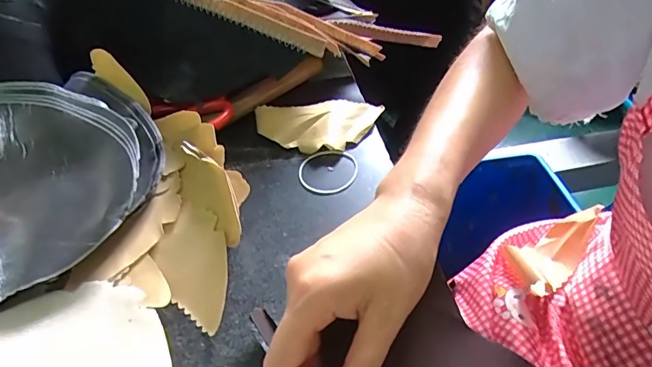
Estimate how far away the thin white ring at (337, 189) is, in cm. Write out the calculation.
Endpoints: (298, 172), (358, 172)
Physical size ≈ 5.4 cm
Size in the image = 358 − 298 = 60 px
Focal length ≈ 450 px
Depth = focal length × physical size ÷ size in the image = 450 × 5.4 ÷ 60 = 40.5 cm
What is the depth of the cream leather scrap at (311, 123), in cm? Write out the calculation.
Endpoints: (255, 120), (384, 109)
Physical size ≈ 12.7 cm
Size in the image = √((384 − 255)² + (120 − 109)²) = 129 px
Depth = focal length × physical size ÷ size in the image = 450 × 12.7 ÷ 129 = 44.3 cm
